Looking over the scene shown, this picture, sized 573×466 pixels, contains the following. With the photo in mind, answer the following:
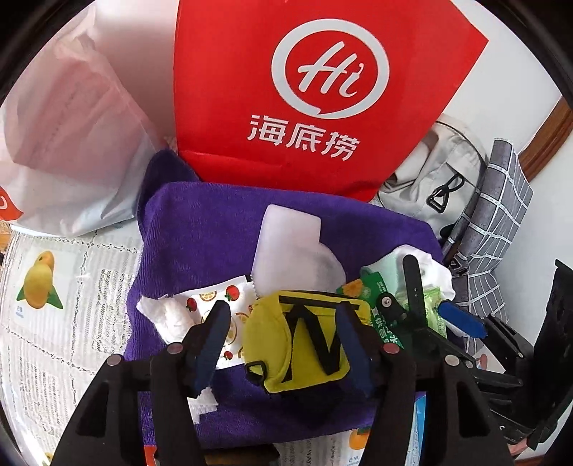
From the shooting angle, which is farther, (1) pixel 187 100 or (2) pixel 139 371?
(1) pixel 187 100

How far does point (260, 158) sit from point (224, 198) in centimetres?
5.0

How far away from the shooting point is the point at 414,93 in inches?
4.73

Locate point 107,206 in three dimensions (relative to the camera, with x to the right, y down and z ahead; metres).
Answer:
(-0.154, -0.037, 0.145)

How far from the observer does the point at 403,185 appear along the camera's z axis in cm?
25.8

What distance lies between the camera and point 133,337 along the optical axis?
116mm

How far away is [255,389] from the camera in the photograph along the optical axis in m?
0.145

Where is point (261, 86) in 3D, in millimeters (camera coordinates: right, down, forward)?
(-16, -116, 125)

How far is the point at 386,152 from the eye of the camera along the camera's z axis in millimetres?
181

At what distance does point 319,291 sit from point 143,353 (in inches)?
5.63

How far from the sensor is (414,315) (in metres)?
0.184

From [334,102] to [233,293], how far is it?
0.162 m

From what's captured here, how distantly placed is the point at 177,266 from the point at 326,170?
16.0 cm

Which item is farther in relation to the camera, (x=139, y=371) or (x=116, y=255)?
(x=116, y=255)

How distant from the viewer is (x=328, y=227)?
0.735 ft

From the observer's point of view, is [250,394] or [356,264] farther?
[356,264]

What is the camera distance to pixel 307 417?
130 millimetres

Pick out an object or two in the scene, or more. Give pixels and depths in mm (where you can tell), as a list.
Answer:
- white plastic bag (72, 143)
- fruit-print sachet (233, 298): 153 mm
- crumpled white tissue (168, 315): 128 mm
- red paper bag (322, 90): 128 mm
- purple towel (201, 229): 176 mm
- fruit-print cloth (47, 287)
